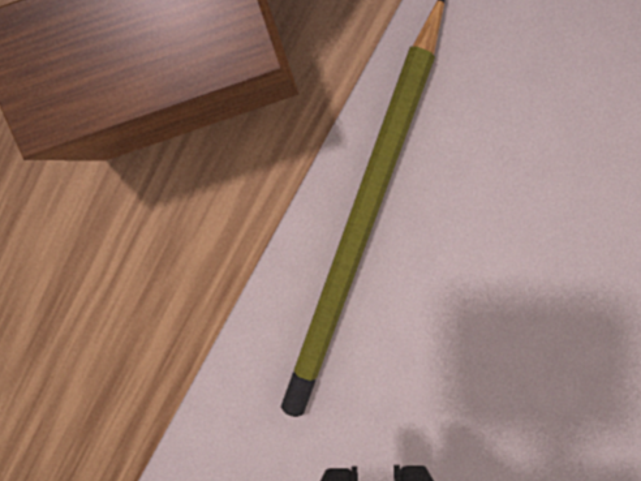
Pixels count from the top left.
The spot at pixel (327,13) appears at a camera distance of 177 mm.
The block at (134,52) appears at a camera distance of 135 mm.
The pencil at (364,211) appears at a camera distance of 178 mm.
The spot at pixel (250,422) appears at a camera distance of 197 mm.
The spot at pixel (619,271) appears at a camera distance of 185 mm.
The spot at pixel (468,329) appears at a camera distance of 190 mm.
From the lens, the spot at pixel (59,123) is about 138 mm away.
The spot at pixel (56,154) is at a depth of 147 mm.
